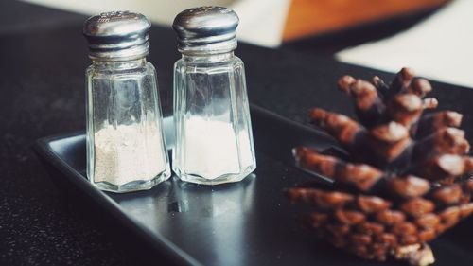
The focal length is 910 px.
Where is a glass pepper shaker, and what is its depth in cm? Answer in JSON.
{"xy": [123, 106], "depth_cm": 52.2}
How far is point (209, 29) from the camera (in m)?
0.488
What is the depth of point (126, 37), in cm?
48.3
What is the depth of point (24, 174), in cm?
56.3
